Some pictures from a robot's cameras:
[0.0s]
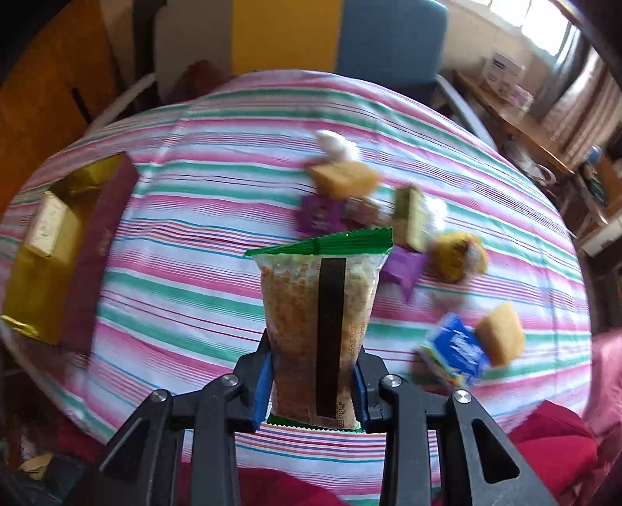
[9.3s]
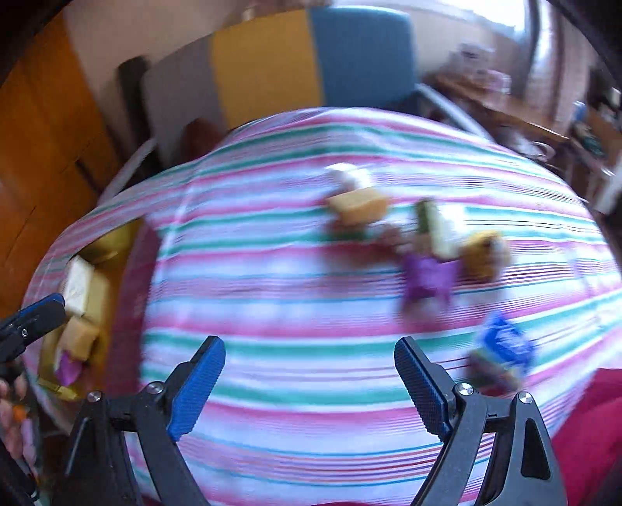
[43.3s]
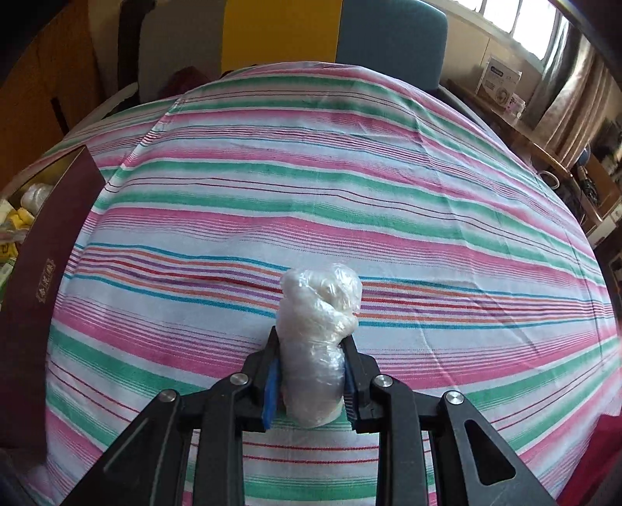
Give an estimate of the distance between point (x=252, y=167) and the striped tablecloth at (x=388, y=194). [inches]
4.6 inches
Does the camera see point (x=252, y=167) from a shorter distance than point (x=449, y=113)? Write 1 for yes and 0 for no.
1
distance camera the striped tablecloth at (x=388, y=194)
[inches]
7.3 inches
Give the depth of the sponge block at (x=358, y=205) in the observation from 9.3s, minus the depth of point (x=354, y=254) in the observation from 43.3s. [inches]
4.0 inches
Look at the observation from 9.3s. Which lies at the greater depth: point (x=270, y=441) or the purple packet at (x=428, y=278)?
The purple packet at (x=428, y=278)
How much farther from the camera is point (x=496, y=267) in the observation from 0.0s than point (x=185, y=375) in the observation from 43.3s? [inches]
6.3 inches
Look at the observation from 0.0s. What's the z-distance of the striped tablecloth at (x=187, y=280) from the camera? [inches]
9.3 inches
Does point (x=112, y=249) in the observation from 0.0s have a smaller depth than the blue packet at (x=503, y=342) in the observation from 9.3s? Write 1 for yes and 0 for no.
0
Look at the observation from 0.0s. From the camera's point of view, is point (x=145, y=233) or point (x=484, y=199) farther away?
Point (x=484, y=199)
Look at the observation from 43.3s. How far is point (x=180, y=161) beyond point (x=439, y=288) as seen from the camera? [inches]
1.5 inches
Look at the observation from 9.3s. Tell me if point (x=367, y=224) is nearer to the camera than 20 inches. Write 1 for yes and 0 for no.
1
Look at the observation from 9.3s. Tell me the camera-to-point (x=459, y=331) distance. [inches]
7.8 inches
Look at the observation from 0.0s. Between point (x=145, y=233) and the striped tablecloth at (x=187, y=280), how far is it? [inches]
4.0 inches
